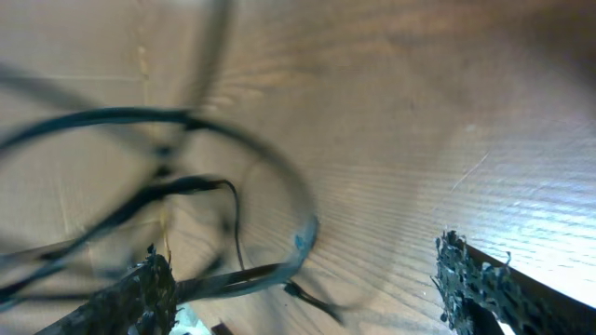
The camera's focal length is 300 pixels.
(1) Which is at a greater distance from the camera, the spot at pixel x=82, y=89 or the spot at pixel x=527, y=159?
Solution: the spot at pixel x=82, y=89
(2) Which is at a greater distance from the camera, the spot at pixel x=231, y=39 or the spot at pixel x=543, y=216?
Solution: the spot at pixel x=231, y=39
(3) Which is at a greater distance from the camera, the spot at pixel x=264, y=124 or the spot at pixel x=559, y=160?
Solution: the spot at pixel x=264, y=124
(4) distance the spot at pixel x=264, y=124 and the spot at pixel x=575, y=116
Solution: approx. 0.261 m
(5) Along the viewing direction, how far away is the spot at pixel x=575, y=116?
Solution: approx. 0.128 m
